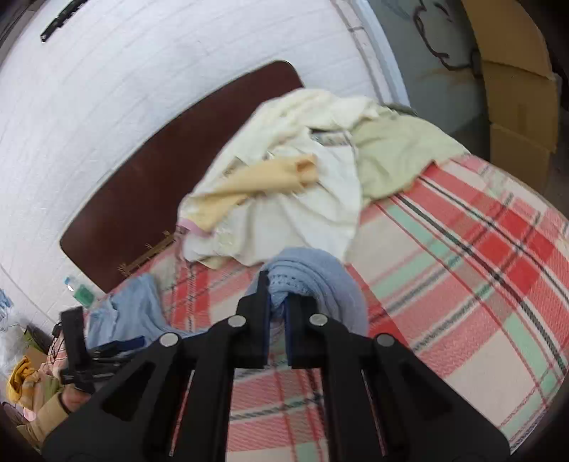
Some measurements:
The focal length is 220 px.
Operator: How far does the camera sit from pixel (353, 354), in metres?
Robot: It's roughly 0.060m from the lens.
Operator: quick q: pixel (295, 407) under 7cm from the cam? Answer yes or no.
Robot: no
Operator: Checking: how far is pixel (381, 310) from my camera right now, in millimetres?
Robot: It's about 185mm away.
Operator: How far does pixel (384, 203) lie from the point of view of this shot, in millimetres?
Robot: 264mm.
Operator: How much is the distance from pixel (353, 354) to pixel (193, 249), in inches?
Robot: Roughly 12.6in in a straight line.
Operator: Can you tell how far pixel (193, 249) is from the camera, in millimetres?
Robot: Somewhere near 336mm.
